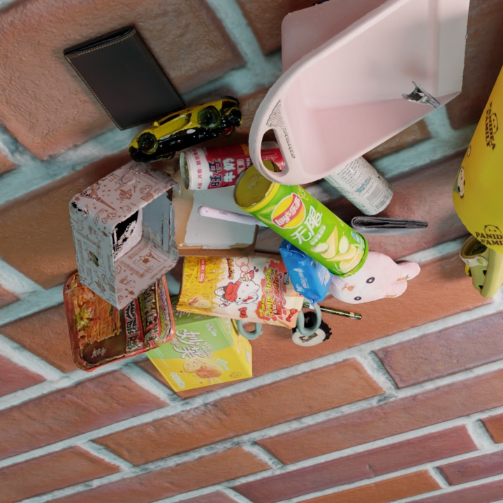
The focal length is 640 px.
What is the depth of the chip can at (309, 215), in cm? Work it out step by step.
Opposite edges: (240, 176), (363, 264)
Real size across the view ≈ 20.5 cm
Size in pixels = √((363 - 240)² + (264 - 176)²) = 151 px
Distance = focal length · real size / size in pixels = 640 · 20.5 / 151 = 86.9 cm
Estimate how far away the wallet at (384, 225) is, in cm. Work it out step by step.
Opposite edges: (350, 224), (427, 227)
Real size across the view ≈ 11.7 cm
Size in pixels = √((427 - 350)² + (227 - 224)²) = 77 px
Distance = focal length · real size / size in pixels = 640 · 11.7 / 77 = 97.2 cm
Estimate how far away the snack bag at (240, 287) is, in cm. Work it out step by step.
Opposite edges: (182, 279), (303, 297)
Real size across the view ≈ 19.9 cm
Size in pixels = √((303 - 182)² + (297 - 279)²) = 122 px
Distance = focal length · real size / size in pixels = 640 · 19.9 / 122 = 104.4 cm
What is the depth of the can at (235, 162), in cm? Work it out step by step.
Opposite edges: (180, 171), (283, 158)
Real size across the view ≈ 13.7 cm
Size in pixels = √((283 - 180)² + (171 - 158)²) = 104 px
Distance = focal length · real size / size in pixels = 640 · 13.7 / 104 = 84.3 cm
